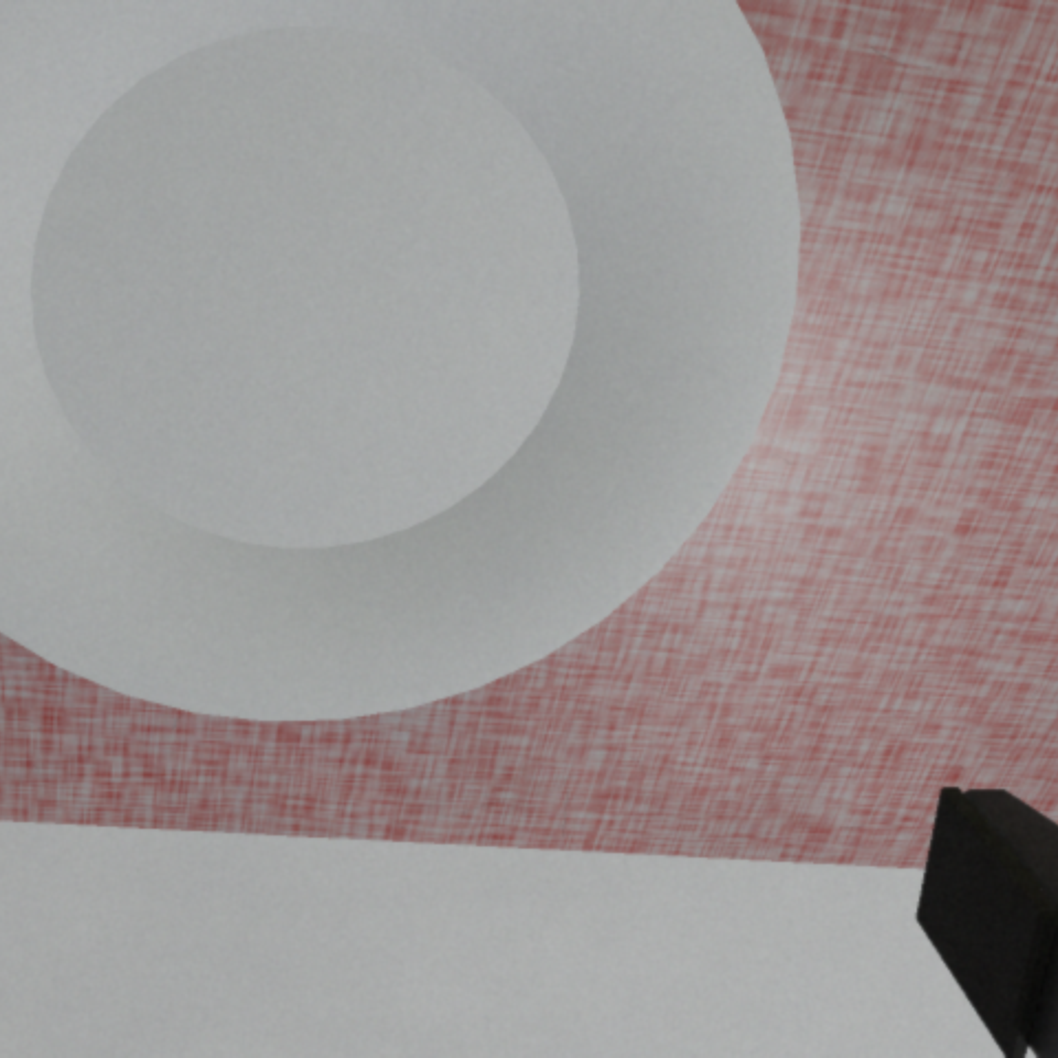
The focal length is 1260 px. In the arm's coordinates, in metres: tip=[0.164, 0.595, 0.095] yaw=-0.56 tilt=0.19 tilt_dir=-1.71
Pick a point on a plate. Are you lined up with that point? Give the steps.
Plate: pixel (294, 322)
Going straight down, the gripper lands at: (337, 321)
Gap right in the picture ≈ -0.010 m
Gap up in the picture ≈ -0.001 m
Picture right, in the arm's axes = (cos(yaw), sin(yaw)) = (cos(-0.56), sin(-0.56)) = (0.847, -0.531)
Picture up, in the arm's axes = (-sin(yaw), cos(yaw)) = (0.531, 0.847)
Move = gap right * picture right + gap up * picture up = -0.010 * (0.847, -0.531) + (-0.001) * (0.531, 0.847) = (-0.009, 0.004) m
New position = tip + move = (0.164, 0.595) + (-0.009, 0.004) = (0.155, 0.599) m
Length of the move = sqrt((-0.009)^2 + 0.004^2) = 0.010 m
Lined up (within 0.02 m)? 0.010 < 0.02, so yes
